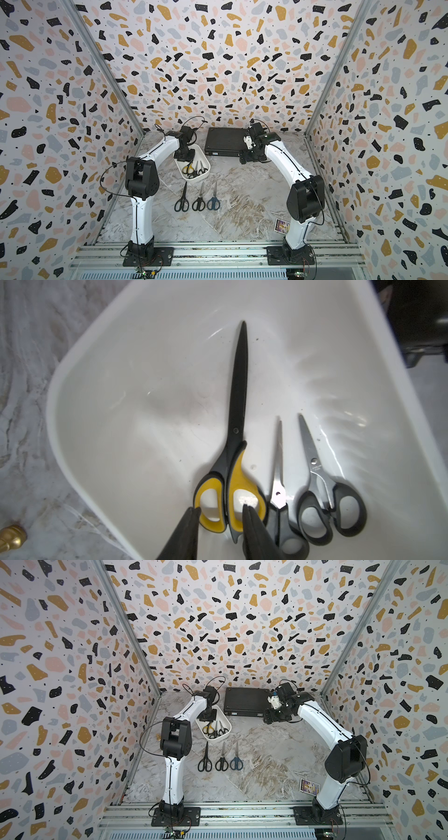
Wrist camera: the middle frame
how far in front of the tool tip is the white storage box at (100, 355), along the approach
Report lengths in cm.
2.3 cm
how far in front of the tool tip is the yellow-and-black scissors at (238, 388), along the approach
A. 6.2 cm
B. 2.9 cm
A.
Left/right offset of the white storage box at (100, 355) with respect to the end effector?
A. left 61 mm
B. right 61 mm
A.
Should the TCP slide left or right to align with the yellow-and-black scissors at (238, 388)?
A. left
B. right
B.
